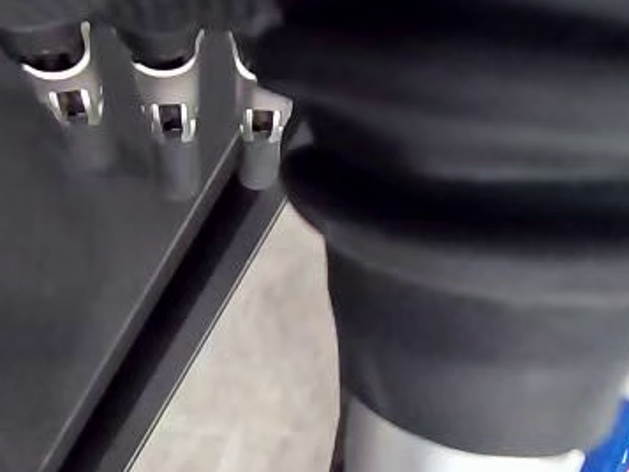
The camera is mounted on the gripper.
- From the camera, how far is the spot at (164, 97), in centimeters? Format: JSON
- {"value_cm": 14.2}
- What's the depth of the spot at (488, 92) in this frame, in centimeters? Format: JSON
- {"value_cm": 5.8}
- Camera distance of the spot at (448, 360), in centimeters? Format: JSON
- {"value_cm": 7.8}
